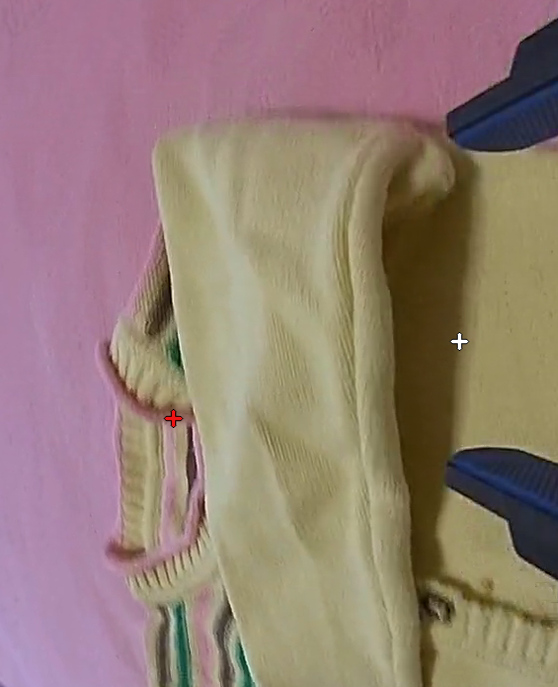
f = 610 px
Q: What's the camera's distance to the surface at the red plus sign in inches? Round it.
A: 10 inches
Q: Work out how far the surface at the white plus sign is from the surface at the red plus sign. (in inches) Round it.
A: 5 inches
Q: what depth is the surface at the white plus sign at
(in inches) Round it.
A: 7 inches
